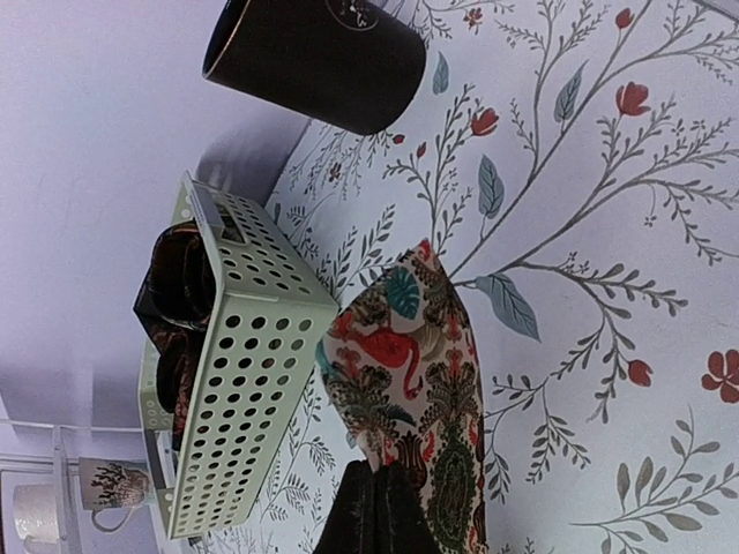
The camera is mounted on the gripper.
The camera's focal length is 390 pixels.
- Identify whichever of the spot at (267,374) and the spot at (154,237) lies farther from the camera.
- The spot at (154,237)
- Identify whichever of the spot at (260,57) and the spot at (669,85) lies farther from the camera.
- The spot at (260,57)
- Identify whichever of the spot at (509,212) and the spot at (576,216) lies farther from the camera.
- The spot at (509,212)
